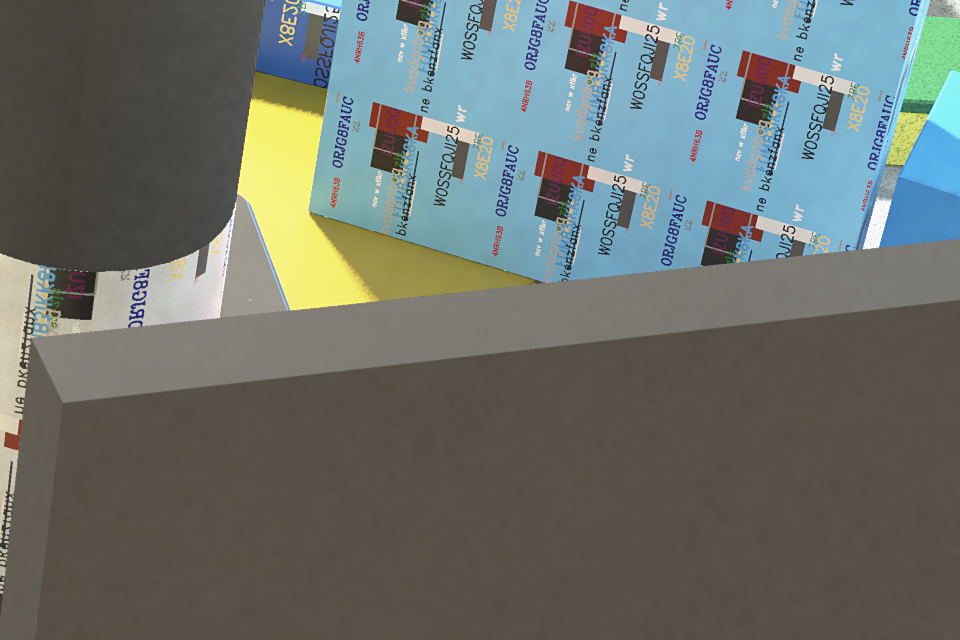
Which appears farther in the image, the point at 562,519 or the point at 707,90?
the point at 707,90

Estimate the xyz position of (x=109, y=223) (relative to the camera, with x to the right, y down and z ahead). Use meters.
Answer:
(-0.098, -0.026, 0.951)

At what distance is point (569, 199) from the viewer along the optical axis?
1.25m

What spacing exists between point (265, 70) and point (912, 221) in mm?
268

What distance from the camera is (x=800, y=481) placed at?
739 millimetres

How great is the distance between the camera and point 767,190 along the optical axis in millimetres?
1221

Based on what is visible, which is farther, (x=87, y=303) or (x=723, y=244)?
(x=723, y=244)

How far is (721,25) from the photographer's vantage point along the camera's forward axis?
46.93 inches

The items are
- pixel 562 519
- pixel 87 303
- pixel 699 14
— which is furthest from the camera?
pixel 699 14

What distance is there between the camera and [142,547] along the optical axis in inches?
26.72

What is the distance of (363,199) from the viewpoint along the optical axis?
4.163 ft

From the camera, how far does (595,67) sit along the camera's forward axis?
1214 mm

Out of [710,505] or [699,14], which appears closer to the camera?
[710,505]

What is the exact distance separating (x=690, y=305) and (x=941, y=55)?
696 mm

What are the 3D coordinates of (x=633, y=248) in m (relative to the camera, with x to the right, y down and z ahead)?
(0.053, -0.025, 1.248)

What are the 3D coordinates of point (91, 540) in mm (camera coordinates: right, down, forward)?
(-73, 41, 673)

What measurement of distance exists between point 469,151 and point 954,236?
0.557 ft

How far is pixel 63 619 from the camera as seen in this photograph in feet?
2.24

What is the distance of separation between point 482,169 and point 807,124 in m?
0.12

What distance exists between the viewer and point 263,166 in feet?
4.26

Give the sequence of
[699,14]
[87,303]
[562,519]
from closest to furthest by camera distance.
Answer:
1. [562,519]
2. [87,303]
3. [699,14]

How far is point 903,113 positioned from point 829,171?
15.5cm

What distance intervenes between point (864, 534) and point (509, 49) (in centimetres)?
48.8
